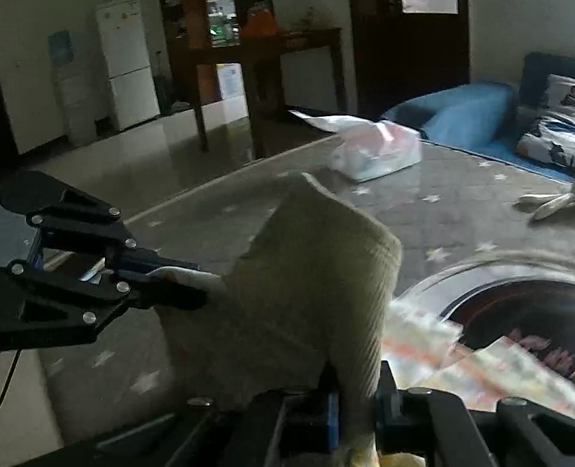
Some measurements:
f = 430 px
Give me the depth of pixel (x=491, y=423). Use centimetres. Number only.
7.6
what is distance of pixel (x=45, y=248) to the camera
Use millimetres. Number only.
233
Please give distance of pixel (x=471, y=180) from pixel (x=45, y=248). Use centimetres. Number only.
55.2
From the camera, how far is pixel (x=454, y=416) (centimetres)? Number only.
7.7
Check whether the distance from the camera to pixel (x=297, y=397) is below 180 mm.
Yes.
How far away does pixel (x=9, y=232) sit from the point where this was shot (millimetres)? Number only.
214
